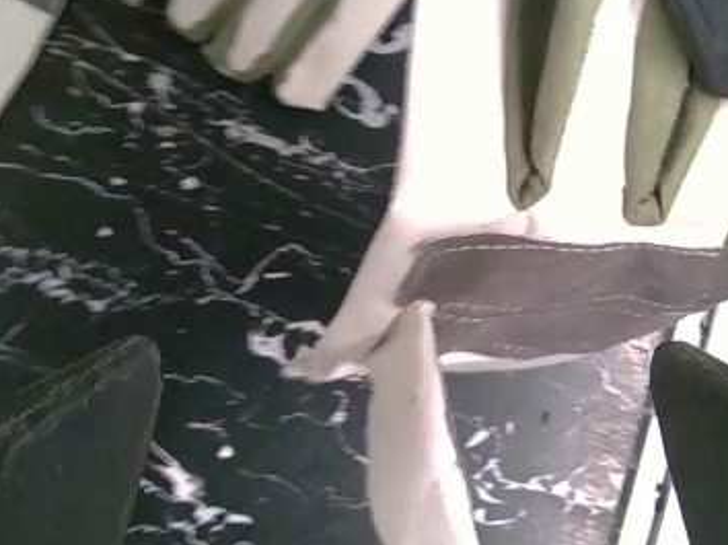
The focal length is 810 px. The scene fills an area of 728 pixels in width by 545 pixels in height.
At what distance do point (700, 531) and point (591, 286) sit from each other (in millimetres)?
94

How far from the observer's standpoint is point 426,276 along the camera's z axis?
19.4cm

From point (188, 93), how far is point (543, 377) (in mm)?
235

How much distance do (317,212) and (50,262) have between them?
0.447 feet

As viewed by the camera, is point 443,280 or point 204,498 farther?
point 204,498

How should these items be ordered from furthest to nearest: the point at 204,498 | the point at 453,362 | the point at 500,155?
the point at 204,498 → the point at 453,362 → the point at 500,155

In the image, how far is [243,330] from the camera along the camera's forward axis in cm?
41.0

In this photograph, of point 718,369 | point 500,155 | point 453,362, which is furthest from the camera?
point 453,362

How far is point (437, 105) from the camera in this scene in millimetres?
171

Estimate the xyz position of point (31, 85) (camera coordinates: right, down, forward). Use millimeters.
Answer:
(-171, -97, 422)

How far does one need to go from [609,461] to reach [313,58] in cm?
25.5

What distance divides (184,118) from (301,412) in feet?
0.53

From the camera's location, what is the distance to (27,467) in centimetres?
10.3

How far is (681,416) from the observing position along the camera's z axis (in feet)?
0.44

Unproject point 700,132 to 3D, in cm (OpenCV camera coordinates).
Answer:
(7.8, -3.2, 18.1)

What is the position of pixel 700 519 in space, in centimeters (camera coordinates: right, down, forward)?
(5.3, 3.9, 12.4)

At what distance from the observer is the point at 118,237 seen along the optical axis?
0.41 m

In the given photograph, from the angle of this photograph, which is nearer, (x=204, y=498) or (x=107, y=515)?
(x=107, y=515)

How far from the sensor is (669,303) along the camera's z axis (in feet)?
0.73

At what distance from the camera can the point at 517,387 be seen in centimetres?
40.9

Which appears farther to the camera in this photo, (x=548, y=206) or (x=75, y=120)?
(x=75, y=120)

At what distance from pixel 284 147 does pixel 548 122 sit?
26.4cm

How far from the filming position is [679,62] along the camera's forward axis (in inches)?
6.99
